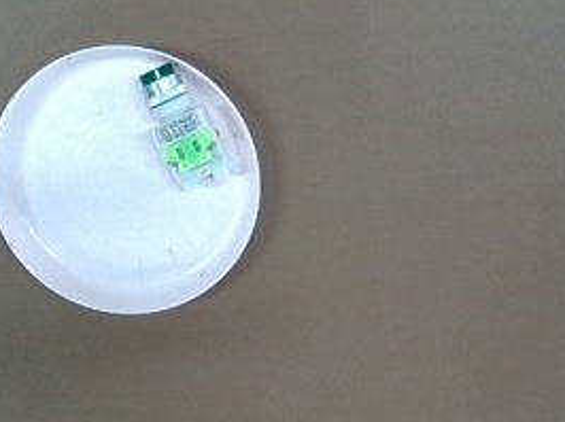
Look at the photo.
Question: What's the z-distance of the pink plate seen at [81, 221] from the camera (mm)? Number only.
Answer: 578

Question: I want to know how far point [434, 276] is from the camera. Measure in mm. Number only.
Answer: 577

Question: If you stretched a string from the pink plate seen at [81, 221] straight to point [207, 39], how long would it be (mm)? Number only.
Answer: 155

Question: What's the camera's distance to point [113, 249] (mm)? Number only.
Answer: 582

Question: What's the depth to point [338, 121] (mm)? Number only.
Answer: 557

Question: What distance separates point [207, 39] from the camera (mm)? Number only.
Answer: 549

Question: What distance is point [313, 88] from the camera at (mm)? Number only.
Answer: 553

